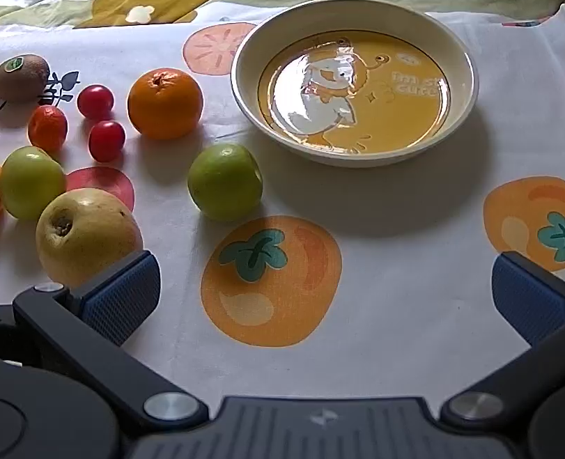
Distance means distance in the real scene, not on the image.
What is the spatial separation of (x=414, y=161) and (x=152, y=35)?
0.302m

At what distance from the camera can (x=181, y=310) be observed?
337 mm

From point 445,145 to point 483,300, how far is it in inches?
5.27

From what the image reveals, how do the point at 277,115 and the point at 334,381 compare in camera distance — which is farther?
the point at 277,115

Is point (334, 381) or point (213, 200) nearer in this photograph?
point (334, 381)

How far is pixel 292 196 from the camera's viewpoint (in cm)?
38.0

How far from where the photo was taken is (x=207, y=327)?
0.330m

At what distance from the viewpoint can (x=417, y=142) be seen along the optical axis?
386 mm

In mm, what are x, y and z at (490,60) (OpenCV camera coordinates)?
(198, -156, 447)

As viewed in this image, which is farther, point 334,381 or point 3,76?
point 3,76

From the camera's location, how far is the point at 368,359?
0.311m

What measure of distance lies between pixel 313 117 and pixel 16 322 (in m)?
0.350

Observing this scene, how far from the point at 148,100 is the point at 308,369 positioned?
231 millimetres

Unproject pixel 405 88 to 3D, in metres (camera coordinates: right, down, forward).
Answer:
(0.105, -0.119, 0.424)

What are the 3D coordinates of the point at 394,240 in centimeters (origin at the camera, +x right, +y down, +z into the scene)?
(7.7, 0.9, 35.4)

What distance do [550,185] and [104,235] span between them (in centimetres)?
32.4

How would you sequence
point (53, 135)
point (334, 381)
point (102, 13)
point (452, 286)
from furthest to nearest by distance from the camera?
point (102, 13), point (53, 135), point (452, 286), point (334, 381)

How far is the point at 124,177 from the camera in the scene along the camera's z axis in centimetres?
40.0

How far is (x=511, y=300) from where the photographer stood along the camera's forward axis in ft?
0.395

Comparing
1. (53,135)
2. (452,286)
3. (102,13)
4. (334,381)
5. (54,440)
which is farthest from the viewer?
(102,13)

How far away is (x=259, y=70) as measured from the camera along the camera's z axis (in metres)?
0.437

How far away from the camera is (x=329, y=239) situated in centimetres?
35.9

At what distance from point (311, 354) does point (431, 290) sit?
8.9cm
